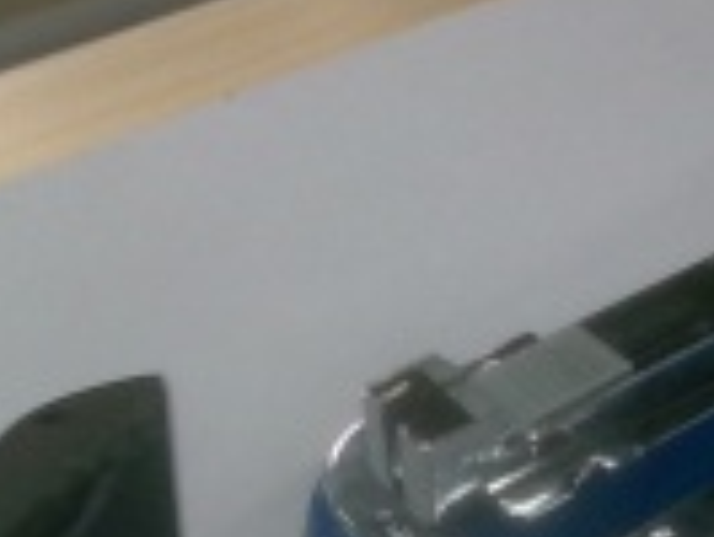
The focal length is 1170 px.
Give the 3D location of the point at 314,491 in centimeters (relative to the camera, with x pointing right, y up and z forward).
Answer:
(-0.6, -3.4, 17.6)

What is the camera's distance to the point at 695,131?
266 millimetres

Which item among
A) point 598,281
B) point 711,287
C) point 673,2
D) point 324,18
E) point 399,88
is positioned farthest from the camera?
point 324,18

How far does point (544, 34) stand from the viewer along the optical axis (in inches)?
12.29

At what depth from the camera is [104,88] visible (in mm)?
362

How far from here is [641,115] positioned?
10.78 inches

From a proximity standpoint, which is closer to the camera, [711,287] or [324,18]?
[711,287]

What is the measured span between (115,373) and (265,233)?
4.8 centimetres

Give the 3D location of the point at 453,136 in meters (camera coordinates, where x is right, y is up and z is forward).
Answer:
(0.023, 0.030, 0.276)

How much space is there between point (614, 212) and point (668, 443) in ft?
0.305

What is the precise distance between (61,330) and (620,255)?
111 mm

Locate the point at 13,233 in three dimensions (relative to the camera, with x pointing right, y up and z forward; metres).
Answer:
(-0.073, 0.007, 0.263)

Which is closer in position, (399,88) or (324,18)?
(399,88)

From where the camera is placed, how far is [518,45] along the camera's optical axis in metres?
0.308

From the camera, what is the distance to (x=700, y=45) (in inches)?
11.75

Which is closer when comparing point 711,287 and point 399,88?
point 711,287

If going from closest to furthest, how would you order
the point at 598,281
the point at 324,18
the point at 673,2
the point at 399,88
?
the point at 598,281, the point at 399,88, the point at 673,2, the point at 324,18

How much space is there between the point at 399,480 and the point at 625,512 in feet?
0.106

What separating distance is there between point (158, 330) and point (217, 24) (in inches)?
7.31

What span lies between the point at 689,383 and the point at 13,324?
0.136 metres

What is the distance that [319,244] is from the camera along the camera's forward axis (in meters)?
0.247

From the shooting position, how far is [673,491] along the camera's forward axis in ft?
0.524

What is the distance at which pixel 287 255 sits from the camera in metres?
0.245
